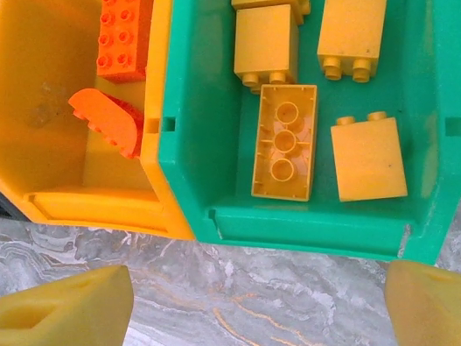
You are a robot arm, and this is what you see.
Input: Sanity check: how long is the yellow lego seen at column 283, row 165 really?
[1] 6 centimeters [2] 30 centimeters [3] 14 centimeters
Output: [1]
Input: Is the breadth of the yellow lego seen at column 283, row 165 smaller than 2 centimeters?
[1] Yes [2] No
Output: [2]
Input: From the camera's point of view, is the yellow lego seen at column 283, row 165 or the orange brick seen at column 126, row 14 farther away?
[1] the yellow lego [2] the orange brick
Output: [2]
